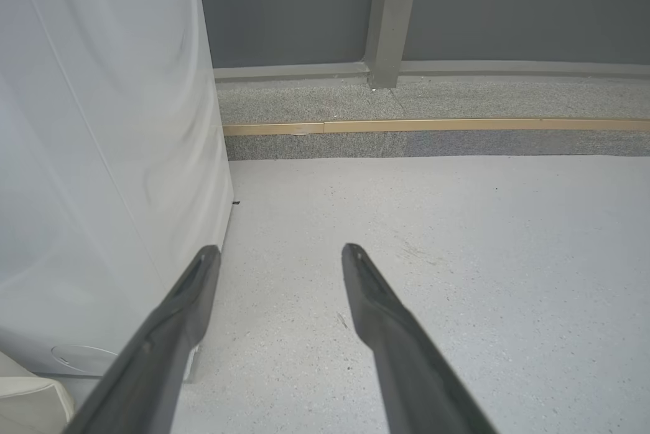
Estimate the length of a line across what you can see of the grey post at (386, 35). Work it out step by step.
Real size ≈ 10.6 cm
Opposite edges: (368, 33), (405, 38)
Apparent size = sqrt((405 - 368)^2 + (38 - 33)^2) = 37 px
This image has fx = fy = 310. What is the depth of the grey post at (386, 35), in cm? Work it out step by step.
Distance = focal length * real size / apparent size = 310 * 10.6 / 37 = 88.8 cm
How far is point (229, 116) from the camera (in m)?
0.876
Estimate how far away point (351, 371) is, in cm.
45.1
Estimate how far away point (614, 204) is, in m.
0.689
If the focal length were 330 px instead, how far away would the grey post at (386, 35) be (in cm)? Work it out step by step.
Distance = focal length * real size / apparent size = 330 * 10.6 / 37 = 94.5 cm
